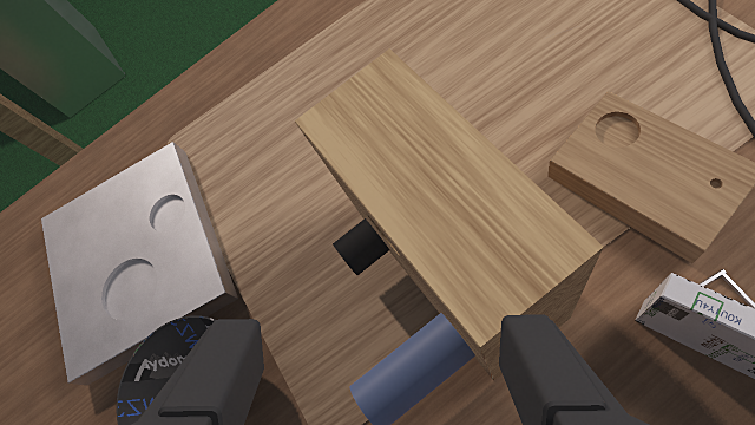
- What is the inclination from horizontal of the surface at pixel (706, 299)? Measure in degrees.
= 0
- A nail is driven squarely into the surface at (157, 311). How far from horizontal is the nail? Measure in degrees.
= 90
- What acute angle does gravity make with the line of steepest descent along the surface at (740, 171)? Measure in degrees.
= 90
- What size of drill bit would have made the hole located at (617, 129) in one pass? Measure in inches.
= 1
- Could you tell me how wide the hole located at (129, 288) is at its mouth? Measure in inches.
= 2
